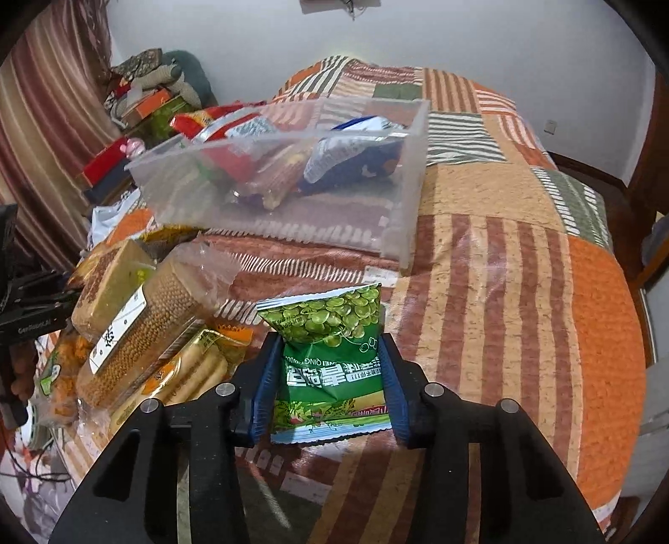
(1) How much distance separates the camera from the green pea packet at (335, 352)?
Solution: 4.2 inches.
(2) what is distance of the cracker tube at (141, 327) to the camera
Solution: 3.7 inches.
(3) Distance of pixel (433, 165) from the lens?
Solution: 9.8 inches.
(4) Which is closer to the camera if you compare the blue-and-white bag at (360, 158) and the bin at (390, 222)?
Solution: The blue-and-white bag.
